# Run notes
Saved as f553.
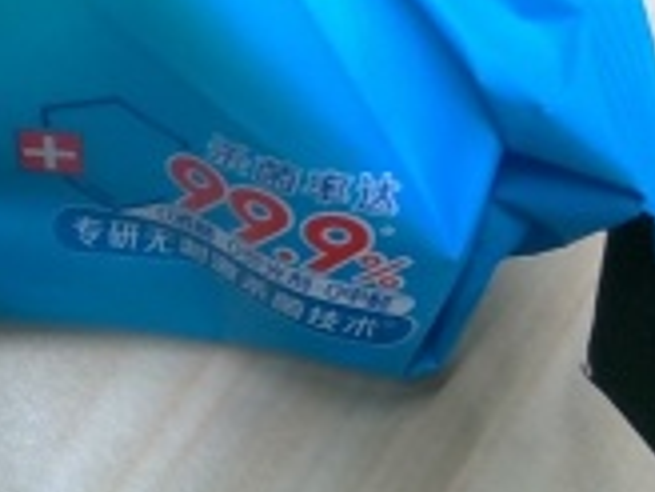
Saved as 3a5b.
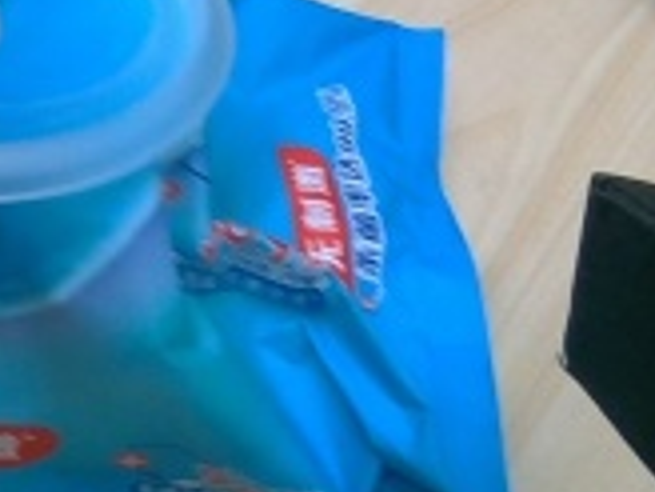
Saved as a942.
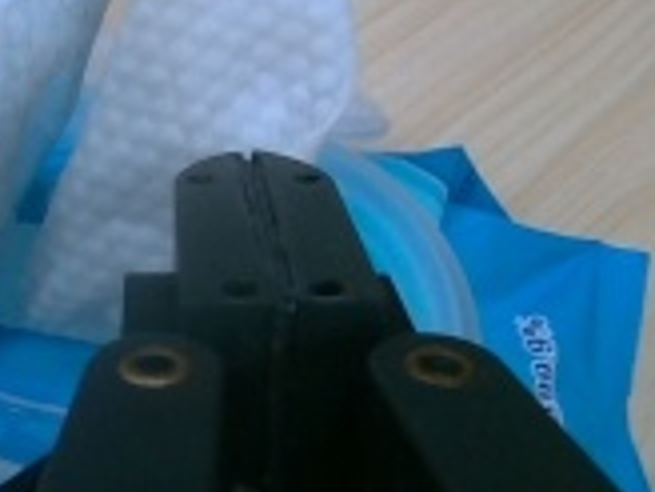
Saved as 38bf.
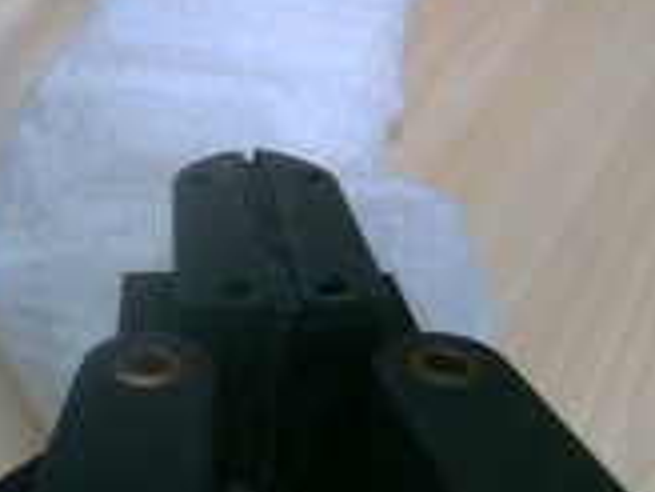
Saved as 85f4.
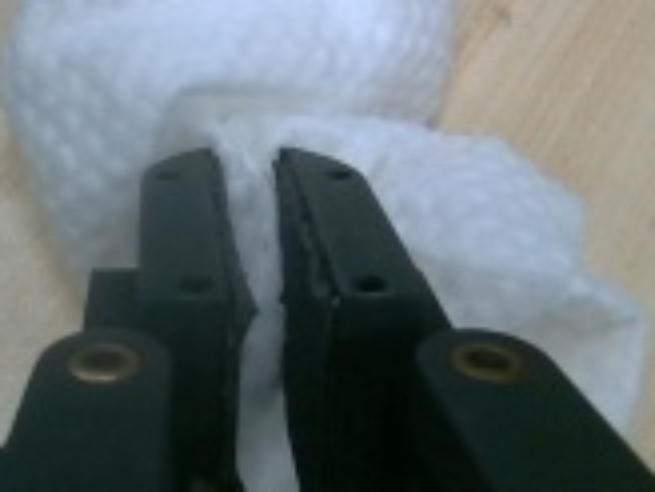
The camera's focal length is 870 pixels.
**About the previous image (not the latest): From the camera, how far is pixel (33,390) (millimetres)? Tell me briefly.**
Maybe 124 mm.

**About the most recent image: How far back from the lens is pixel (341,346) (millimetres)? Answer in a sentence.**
That's 72 mm.

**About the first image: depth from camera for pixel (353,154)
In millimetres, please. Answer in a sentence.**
It's about 81 mm away.

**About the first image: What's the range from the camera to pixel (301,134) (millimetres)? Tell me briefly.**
Around 79 mm.

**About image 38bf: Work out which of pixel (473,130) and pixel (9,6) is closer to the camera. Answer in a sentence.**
Pixel (9,6) is closer to the camera.

